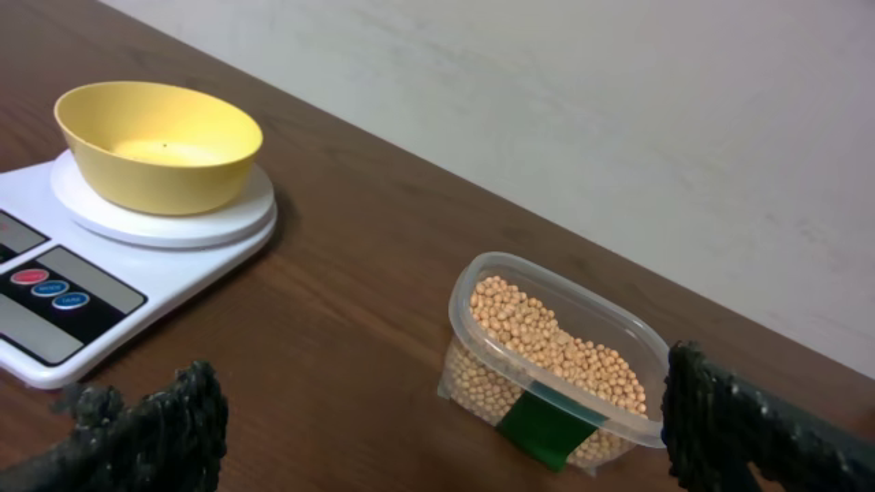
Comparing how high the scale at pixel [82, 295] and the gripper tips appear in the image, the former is higher.
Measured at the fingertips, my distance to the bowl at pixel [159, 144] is 0.340 m.
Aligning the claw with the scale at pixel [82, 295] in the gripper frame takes 0.195 m left and 0.056 m down.
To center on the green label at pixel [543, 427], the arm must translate right.
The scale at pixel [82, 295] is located 0.244 m from the end effector's fingertips.
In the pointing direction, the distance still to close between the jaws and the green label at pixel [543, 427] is 0.125 m.
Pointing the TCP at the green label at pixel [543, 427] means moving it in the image down.
